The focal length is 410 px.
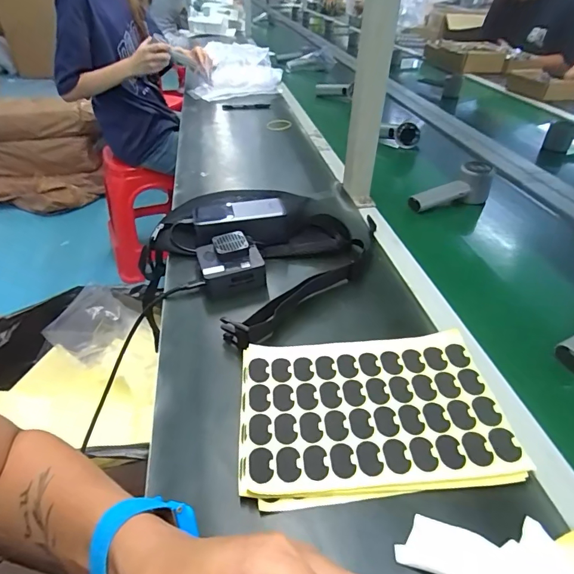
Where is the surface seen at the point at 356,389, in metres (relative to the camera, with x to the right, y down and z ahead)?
(0.066, 0.097, 0.388)

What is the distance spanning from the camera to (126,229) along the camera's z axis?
5.714ft

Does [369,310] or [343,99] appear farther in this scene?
[343,99]

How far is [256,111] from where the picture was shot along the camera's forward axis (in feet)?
3.85

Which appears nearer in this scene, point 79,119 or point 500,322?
point 500,322

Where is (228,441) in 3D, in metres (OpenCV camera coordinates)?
(-0.050, 0.132, 0.351)

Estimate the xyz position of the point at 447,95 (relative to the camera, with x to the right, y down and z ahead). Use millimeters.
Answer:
(540, -644, 1380)

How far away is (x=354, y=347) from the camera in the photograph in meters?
0.43

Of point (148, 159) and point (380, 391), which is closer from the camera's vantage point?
point (380, 391)

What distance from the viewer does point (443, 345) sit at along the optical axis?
1.380ft

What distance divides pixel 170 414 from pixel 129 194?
146.7 cm

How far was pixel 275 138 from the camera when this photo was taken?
1.03 m

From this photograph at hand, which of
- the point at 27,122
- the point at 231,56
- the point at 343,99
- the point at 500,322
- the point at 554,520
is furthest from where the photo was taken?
the point at 27,122

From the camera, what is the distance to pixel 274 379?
1.310ft

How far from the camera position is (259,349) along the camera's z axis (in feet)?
1.40

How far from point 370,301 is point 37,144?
2.34 meters

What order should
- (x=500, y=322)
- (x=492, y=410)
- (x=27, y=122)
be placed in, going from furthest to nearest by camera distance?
(x=27, y=122) > (x=500, y=322) > (x=492, y=410)

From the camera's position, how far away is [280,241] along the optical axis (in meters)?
0.59

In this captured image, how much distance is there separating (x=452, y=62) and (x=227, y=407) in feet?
6.09

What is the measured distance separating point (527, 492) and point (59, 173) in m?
2.60

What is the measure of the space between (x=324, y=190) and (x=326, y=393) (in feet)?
1.47

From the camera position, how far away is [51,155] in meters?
2.22

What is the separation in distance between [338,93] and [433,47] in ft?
2.62
